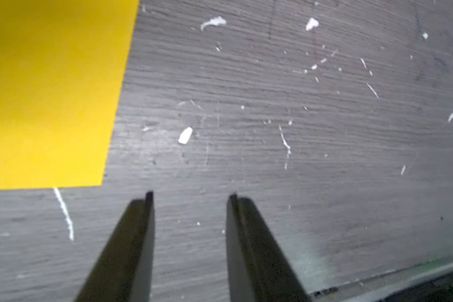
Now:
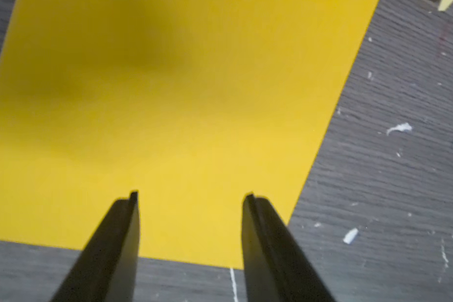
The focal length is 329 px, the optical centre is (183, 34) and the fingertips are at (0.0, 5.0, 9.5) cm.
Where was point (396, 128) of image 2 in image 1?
[210, 22]
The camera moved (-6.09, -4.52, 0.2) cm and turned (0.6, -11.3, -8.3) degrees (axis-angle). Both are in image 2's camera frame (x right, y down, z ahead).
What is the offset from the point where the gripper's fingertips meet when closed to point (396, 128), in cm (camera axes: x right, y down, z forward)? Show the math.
In image 1: (210, 22)
Lens distortion: small
Without the rotation = (210, 22) rotated by (-0.6, 11.3, 8.3) degrees = (278, 34)
Parallax in x = 278 - 396 = -118 px
Pixels from centre = 278 - 183 = 95 px
Depth = (focal length × move right - pixels from centre × move ahead) / parallax = (329 × (-6.09) - 95 × 0.2) / (-118) = (-2003.61 - 19) / (-118) = -2022.61 / (-118) = 17.1 cm
Right of the camera ≈ 11.1 cm
Down from the camera ≈ 4.6 cm
From the fingertips = (right, down, depth) - fingertips = (11.1, 4.6, 17.1) - (0.0, 5.0, 9.5) = (11.1, -0.4, 7.6) cm
Is that point where the fingertips would close? no
